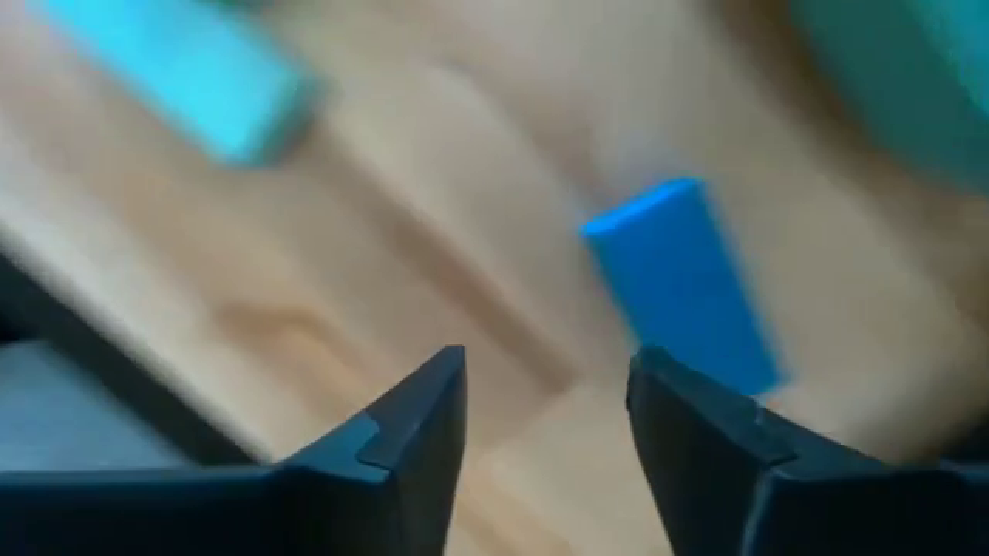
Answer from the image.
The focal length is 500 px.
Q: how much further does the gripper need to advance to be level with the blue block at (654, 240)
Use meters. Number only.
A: 0.028
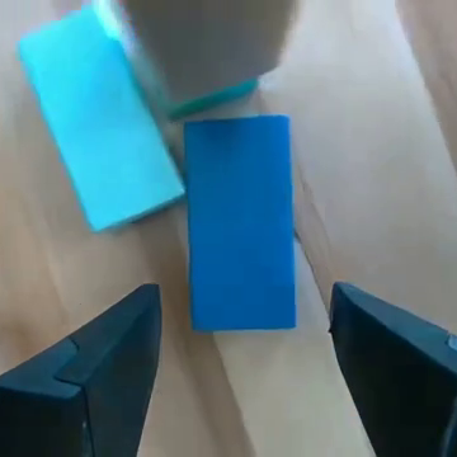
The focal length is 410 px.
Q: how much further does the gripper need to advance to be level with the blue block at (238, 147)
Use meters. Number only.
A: 0.019
